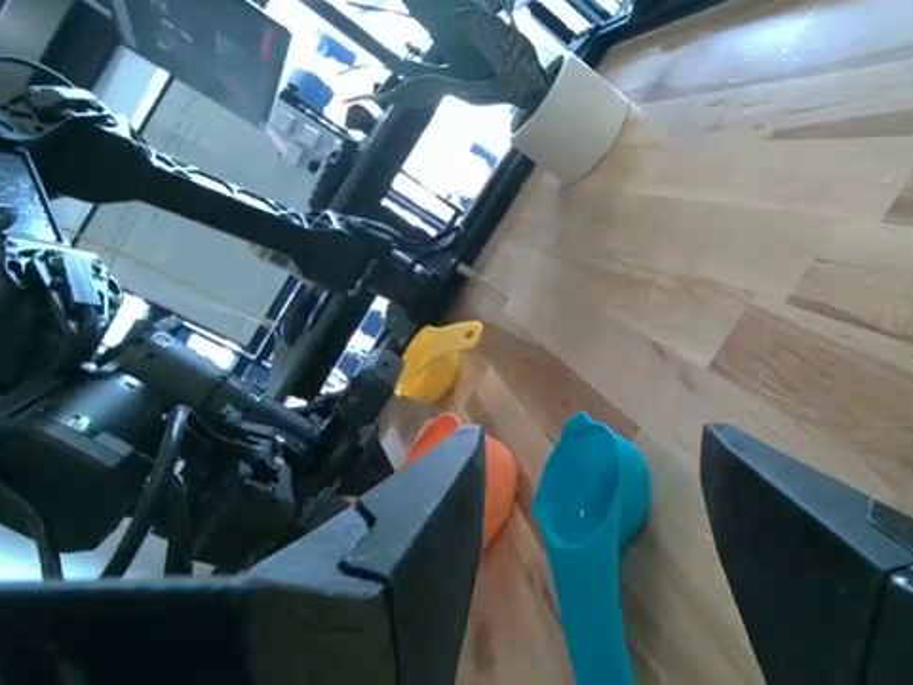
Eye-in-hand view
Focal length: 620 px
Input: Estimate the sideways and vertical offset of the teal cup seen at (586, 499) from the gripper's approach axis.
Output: 0.009 m right, 0.118 m down
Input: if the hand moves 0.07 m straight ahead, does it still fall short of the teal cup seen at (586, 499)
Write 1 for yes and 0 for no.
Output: 1
